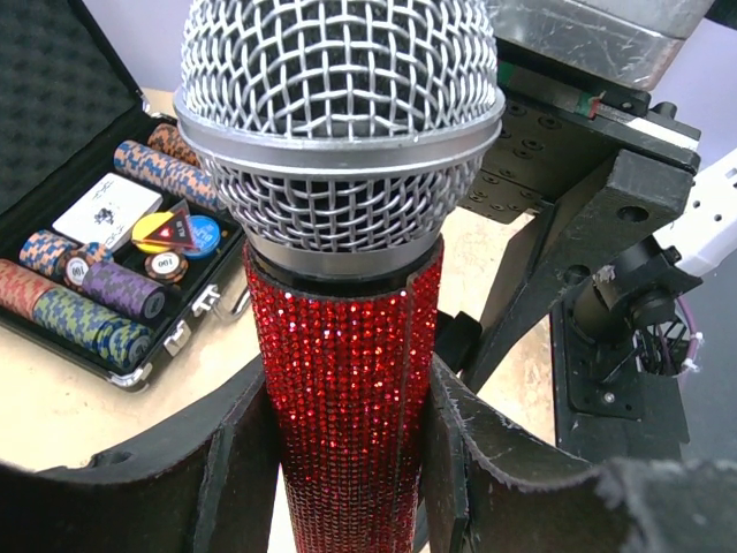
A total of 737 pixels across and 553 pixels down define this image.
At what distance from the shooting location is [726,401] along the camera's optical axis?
1.553 ft

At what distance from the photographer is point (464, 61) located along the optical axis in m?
0.068

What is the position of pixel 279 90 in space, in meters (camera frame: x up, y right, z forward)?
(0.024, -0.011, 0.063)

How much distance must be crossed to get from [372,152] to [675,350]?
0.544m

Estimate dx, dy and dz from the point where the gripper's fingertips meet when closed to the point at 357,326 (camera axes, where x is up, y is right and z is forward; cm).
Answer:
(1.7, 0.3, -6.2)

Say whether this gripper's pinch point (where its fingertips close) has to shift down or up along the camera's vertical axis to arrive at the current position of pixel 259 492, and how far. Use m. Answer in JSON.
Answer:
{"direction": "down", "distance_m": 0.020}

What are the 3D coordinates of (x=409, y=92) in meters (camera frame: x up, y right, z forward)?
(0.024, 0.005, 0.064)

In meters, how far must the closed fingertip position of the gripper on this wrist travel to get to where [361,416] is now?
0.048

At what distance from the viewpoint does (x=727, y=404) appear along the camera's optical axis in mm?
471

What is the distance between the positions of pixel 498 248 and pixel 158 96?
1.647ft

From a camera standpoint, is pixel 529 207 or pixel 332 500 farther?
pixel 529 207

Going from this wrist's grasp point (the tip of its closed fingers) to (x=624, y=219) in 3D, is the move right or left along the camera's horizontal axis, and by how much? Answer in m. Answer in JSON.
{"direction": "right", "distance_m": 0.077}

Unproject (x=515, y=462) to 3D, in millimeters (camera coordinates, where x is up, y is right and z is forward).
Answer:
(-27, 21, 71)

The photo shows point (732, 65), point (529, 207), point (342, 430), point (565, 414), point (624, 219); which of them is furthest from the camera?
point (732, 65)

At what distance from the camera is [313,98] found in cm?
6.3

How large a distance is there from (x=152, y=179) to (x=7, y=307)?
0.189m

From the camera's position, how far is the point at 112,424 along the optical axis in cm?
43.2

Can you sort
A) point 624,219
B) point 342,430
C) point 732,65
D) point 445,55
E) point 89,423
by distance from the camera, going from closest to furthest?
point 445,55
point 342,430
point 624,219
point 89,423
point 732,65

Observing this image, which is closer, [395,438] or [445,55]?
[445,55]

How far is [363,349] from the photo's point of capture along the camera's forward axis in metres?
0.089

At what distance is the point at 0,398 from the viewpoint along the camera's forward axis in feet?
1.438

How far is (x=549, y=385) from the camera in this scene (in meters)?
0.480

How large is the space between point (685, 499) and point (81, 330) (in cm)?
48.6

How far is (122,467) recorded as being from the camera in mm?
69

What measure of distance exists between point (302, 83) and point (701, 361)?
57.0 centimetres

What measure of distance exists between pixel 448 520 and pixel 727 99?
2.352 ft
